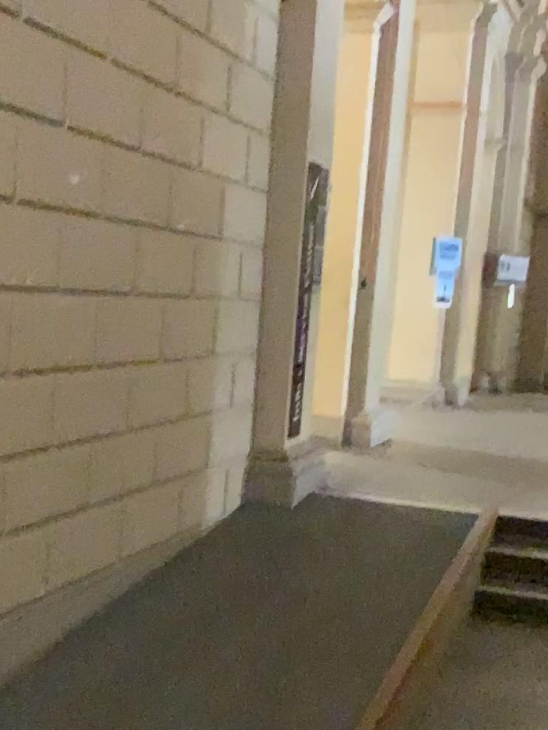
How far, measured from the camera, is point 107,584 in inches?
189

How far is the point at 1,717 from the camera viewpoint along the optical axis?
3670 mm

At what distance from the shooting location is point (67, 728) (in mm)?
3629

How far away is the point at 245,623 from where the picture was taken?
4611 mm

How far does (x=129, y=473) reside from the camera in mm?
4941

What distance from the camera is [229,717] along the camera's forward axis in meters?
3.79

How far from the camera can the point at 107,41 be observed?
4.46 m

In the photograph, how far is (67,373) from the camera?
4.31m

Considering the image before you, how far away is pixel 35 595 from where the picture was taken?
418 centimetres
